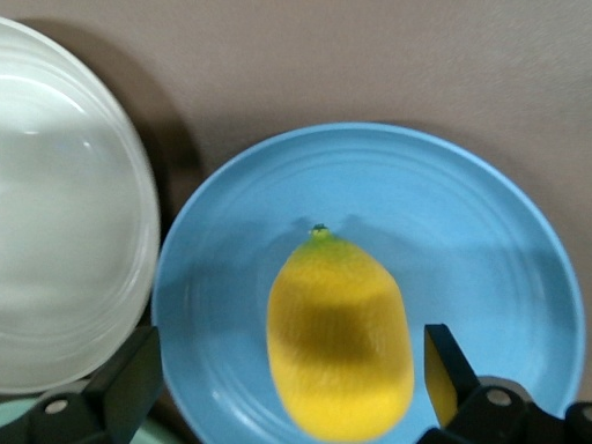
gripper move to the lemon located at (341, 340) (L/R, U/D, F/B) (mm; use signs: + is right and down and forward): [18, 5, 2]
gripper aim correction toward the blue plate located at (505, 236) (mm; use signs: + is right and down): [94, -24]
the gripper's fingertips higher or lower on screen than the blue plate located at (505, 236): lower
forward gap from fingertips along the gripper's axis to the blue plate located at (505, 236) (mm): 41
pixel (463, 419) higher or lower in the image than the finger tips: lower
